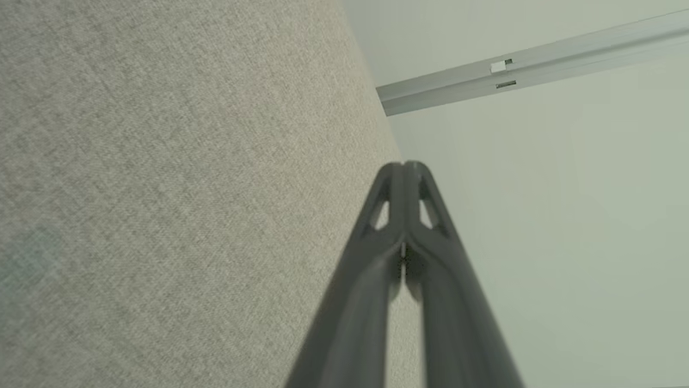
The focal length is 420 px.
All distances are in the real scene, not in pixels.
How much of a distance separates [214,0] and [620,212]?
88.3cm

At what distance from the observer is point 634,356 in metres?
1.055

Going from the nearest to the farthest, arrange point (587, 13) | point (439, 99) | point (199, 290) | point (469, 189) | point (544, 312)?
point (199, 290) < point (587, 13) < point (439, 99) < point (469, 189) < point (544, 312)

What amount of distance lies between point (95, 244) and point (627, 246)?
39.17 inches

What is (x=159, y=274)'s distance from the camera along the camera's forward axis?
0.168 meters

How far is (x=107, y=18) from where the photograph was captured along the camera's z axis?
0.515 feet

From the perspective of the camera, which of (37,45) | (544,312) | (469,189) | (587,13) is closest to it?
(37,45)

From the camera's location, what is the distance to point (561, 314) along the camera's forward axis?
1.022 m

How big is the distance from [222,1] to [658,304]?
44.76 inches

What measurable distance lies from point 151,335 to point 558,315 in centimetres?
108.4

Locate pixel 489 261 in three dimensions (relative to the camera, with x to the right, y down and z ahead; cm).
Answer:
(33.9, 15.5, 97.2)

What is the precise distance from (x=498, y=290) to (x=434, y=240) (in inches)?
40.77

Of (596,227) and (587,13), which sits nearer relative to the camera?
(587,13)

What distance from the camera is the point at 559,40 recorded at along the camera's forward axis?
63.5 cm

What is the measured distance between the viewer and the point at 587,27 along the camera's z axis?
2.009 ft

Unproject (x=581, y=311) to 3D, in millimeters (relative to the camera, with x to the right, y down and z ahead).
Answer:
(582, 289, 1002)

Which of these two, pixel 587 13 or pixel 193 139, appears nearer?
pixel 193 139

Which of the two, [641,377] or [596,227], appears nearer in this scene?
[596,227]

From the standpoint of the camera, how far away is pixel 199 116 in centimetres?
19.2

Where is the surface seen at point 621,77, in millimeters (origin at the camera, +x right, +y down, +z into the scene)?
(474, -198, 652)

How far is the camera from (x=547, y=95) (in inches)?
27.71

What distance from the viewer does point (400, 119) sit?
2.649 feet
